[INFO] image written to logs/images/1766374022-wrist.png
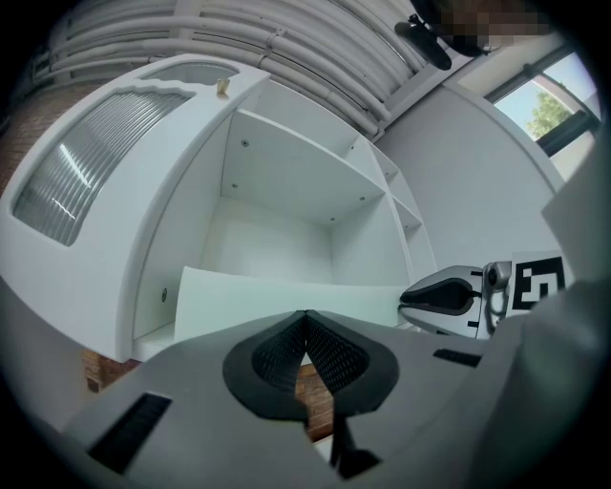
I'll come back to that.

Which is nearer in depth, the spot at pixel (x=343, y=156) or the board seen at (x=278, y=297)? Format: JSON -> {"answer": "board seen at (x=278, y=297)"}
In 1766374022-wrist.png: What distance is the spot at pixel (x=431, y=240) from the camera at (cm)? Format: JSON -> {"answer_cm": 69.4}
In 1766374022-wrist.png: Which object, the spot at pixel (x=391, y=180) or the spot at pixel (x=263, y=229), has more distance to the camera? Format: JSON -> {"answer": "spot at pixel (x=391, y=180)"}
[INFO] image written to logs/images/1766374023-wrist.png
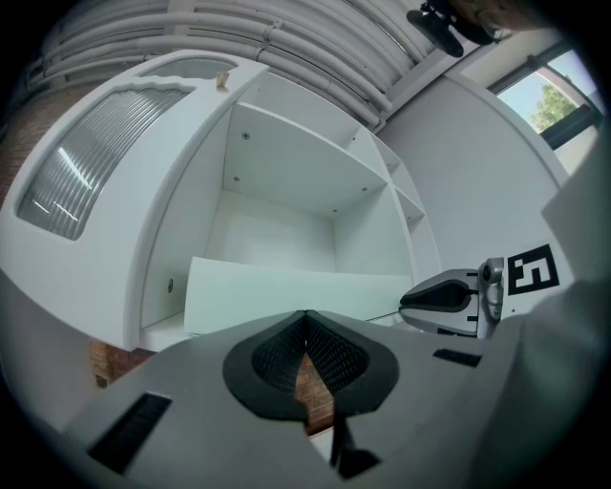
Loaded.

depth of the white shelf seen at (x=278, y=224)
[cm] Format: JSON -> {"answer_cm": 42.0}
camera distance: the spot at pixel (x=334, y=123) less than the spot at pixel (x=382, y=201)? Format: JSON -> {"answer": false}
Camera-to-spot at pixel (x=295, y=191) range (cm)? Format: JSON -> {"answer_cm": 38.6}
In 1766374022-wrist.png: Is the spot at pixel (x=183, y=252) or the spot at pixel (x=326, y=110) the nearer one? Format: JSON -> {"answer": "spot at pixel (x=183, y=252)"}
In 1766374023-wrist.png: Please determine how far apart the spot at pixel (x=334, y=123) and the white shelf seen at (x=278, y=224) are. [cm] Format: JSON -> {"answer_cm": 44.7}
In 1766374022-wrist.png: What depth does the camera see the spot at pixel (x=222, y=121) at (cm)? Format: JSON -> {"answer_cm": 15.3}
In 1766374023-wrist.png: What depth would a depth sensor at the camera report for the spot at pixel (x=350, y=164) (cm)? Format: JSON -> {"answer_cm": 29.7}
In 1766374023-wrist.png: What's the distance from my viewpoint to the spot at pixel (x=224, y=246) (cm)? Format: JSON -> {"answer_cm": 32.9}
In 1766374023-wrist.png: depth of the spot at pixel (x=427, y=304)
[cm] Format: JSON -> {"answer_cm": 16.4}
